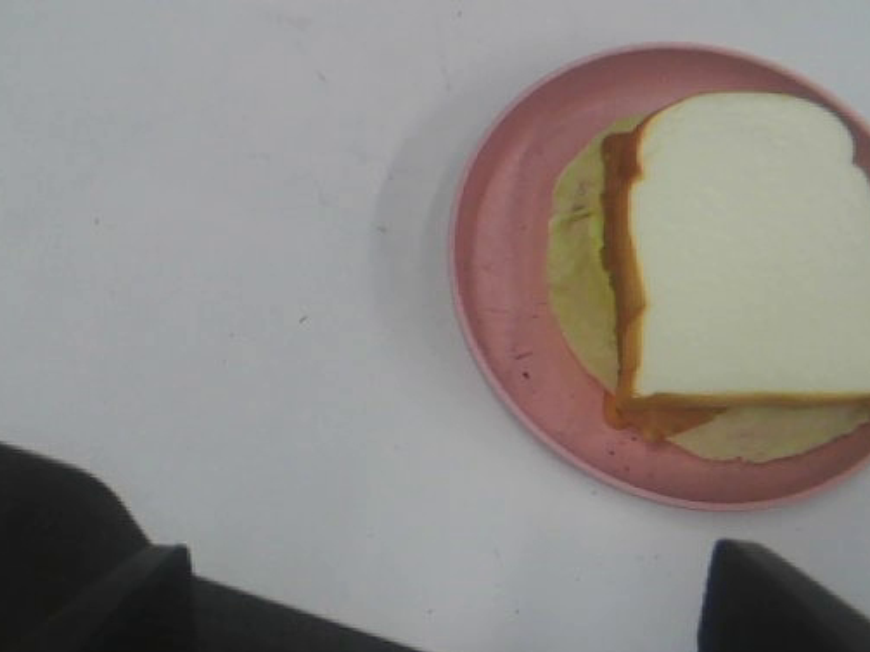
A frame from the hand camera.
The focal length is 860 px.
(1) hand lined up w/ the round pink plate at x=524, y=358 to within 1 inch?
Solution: no
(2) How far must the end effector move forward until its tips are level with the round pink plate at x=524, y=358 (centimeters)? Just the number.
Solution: 24.4
